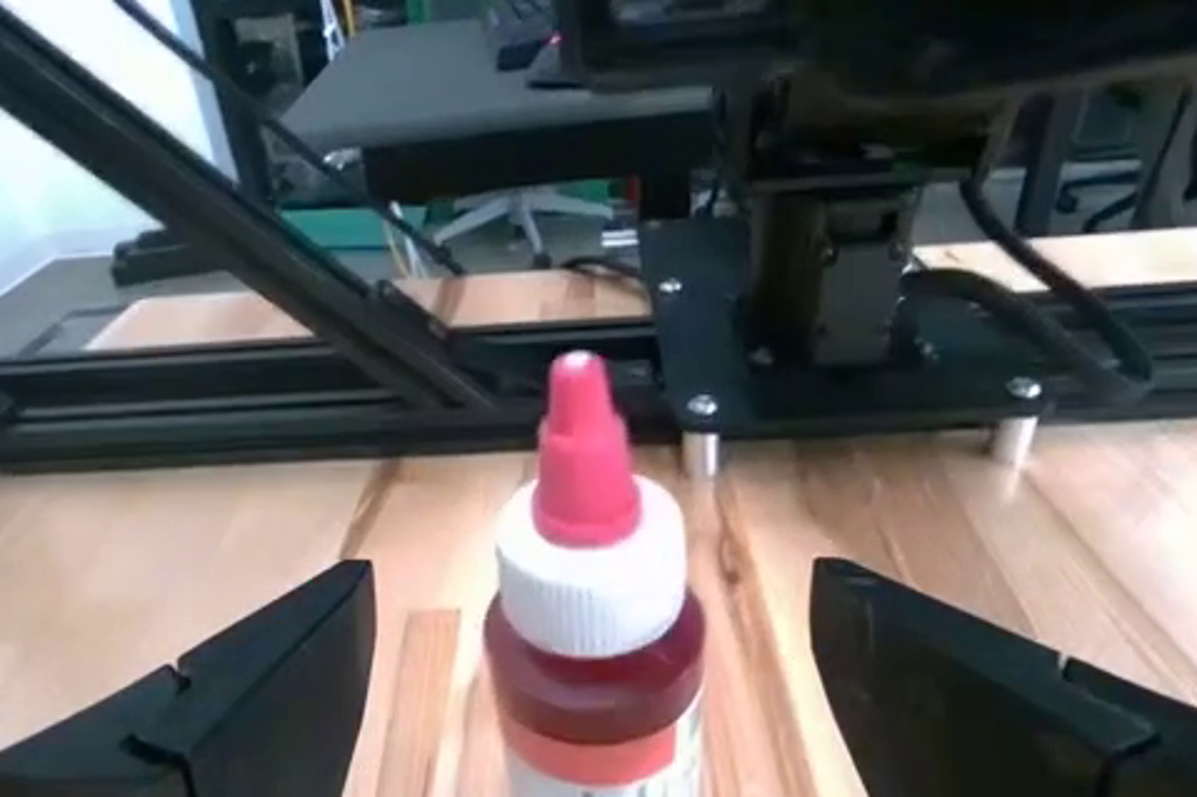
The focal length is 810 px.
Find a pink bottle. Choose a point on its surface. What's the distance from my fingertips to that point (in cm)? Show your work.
Where the fingertips would meet: at (606, 588), depth ≈ 10.9 cm
Pink bottle: at (593, 623), depth ≈ 11.0 cm
Ahead = object depth − fingertip depth = 11.0 − 10.9 = 0.1 cm
Right of the fingertips ≈ -0.2 cm
Down from the fingertips ≈ 0.5 cm
Distance = √(ahead² + right² + down²) = √(0.1² + (-0.2)² + 0.5²) = 0.5 cm
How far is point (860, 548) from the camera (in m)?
0.24
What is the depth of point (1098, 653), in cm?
20.3
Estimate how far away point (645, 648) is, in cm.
11.3
